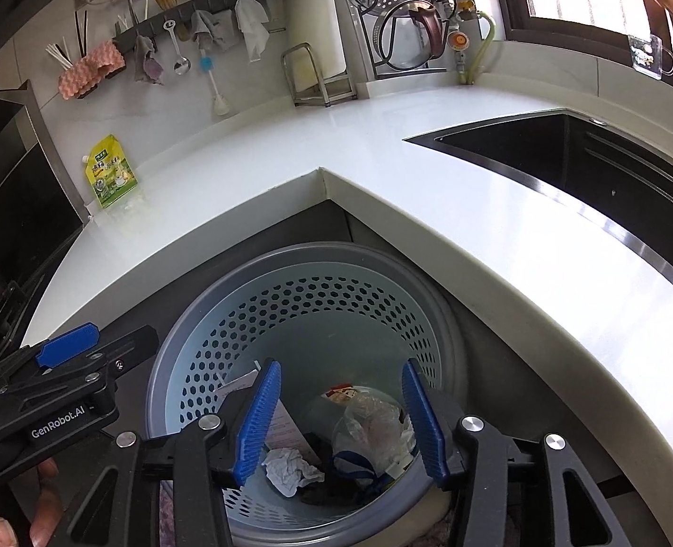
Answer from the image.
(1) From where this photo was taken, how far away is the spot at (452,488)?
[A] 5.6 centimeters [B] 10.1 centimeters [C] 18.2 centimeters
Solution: A
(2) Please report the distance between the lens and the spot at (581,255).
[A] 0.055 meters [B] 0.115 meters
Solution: B
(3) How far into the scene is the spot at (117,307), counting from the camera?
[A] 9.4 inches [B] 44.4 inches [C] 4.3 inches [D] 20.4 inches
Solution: A
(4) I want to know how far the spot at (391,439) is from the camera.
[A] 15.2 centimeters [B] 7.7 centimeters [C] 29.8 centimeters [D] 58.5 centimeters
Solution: C
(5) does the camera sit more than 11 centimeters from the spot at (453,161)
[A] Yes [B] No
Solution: A
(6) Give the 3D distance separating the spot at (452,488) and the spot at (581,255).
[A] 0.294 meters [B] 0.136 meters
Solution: B
